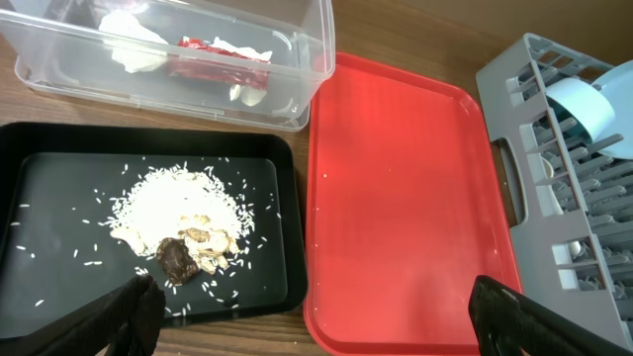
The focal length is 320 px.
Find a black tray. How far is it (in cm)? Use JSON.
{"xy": [62, 159], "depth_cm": 31.4}
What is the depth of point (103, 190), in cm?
31.4
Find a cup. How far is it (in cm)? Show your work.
Pixel: (577, 100)
Edges: (557, 82), (601, 131)
Apparent size = sqrt((601 - 557)**2 + (131 - 82)**2) = 66 px
True size ~ 10.1 cm
Distance from the camera = focal length * true size / apparent size = 320 * 10.1 / 66 = 49.0 cm
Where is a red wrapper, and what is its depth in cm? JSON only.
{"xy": [196, 68], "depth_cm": 31.5}
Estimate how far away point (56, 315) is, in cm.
26.6
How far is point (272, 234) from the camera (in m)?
0.353
